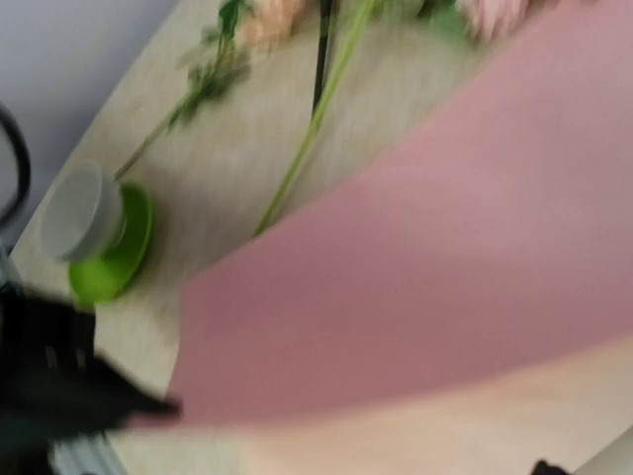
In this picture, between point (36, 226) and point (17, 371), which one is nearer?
point (17, 371)

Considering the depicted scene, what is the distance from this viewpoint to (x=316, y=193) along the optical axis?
435 millimetres

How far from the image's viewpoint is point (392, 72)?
17.44 inches

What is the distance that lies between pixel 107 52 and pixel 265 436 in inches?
25.73

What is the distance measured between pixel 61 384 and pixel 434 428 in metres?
0.22

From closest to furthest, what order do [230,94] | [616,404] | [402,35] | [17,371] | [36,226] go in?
[17,371] < [616,404] < [402,35] < [230,94] < [36,226]

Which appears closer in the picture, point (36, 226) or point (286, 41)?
point (286, 41)

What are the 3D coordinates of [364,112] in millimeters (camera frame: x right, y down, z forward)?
(47, -112, 442)

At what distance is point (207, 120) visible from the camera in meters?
0.56

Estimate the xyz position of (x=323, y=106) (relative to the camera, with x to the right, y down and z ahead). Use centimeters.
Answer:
(1.1, -11.9, 44.8)

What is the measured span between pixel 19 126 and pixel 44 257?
216 mm

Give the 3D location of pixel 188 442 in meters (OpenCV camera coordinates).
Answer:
(-0.105, 0.175, 0.407)

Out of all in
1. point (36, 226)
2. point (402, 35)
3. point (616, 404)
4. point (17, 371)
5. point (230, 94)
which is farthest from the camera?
point (36, 226)

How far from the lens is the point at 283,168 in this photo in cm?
46.8

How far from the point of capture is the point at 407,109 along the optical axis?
0.42m

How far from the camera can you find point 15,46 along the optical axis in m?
0.65

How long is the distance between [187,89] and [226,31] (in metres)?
0.11

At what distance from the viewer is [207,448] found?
39.4 cm

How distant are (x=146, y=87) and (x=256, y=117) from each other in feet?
0.82

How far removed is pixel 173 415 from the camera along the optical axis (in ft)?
0.66

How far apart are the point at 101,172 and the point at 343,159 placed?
0.888 ft

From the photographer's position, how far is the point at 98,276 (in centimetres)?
55.3

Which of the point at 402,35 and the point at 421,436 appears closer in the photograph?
the point at 421,436
